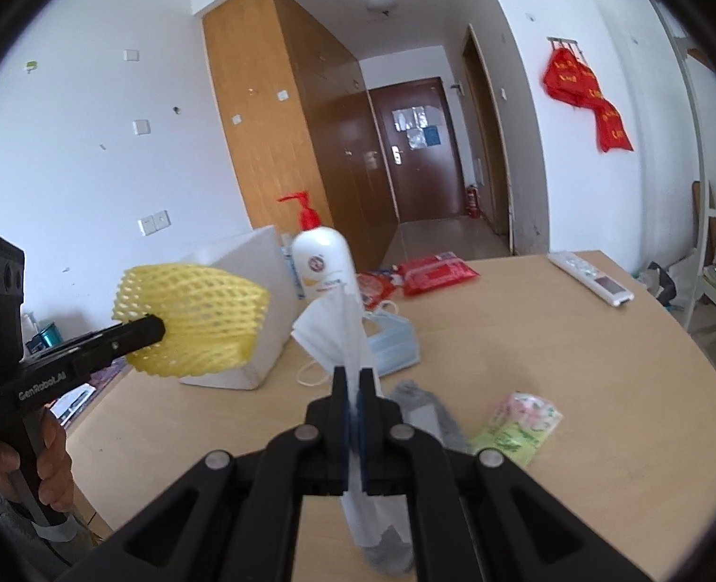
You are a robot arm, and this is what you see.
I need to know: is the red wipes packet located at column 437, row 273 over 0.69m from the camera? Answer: no
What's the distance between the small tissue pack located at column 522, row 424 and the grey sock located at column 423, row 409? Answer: Roughly 0.087m in a straight line.
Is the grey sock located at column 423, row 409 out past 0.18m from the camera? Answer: yes
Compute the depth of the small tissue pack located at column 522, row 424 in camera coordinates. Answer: 0.174m.
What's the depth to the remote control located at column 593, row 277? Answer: About 0.327m from the camera.
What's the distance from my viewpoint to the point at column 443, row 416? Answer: Estimated at 0.220m.
